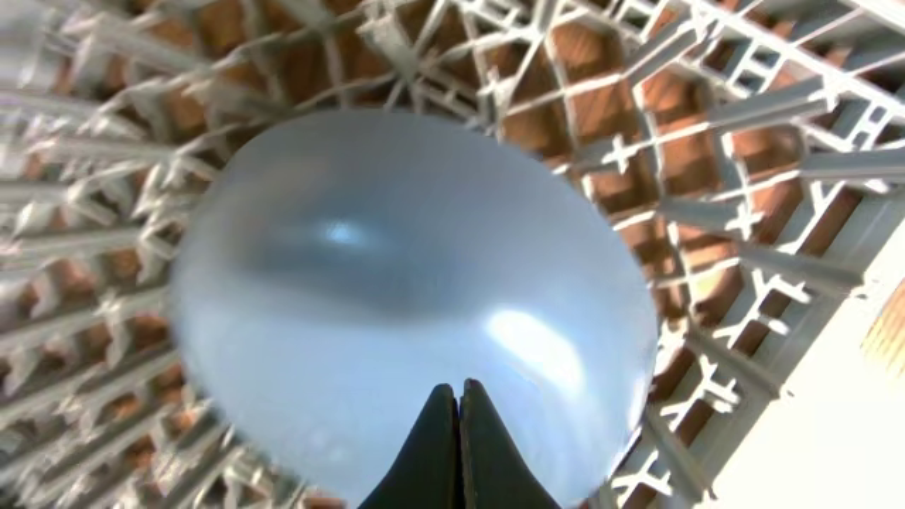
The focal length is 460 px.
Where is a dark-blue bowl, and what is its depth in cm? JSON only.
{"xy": [412, 284], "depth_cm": 13.5}
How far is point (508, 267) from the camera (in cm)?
13.4
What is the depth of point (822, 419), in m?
0.266
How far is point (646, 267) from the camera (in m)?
0.263
